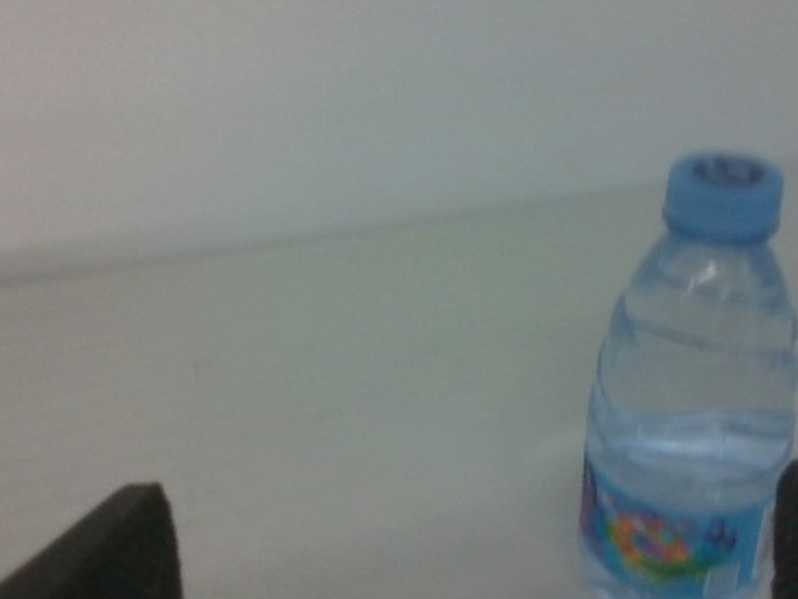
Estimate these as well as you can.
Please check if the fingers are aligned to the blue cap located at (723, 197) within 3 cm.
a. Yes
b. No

b

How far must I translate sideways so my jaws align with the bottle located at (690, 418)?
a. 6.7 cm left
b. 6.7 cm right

b

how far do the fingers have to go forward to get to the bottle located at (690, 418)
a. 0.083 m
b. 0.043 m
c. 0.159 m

c

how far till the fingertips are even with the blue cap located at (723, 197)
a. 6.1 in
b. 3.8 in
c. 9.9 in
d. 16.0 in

a

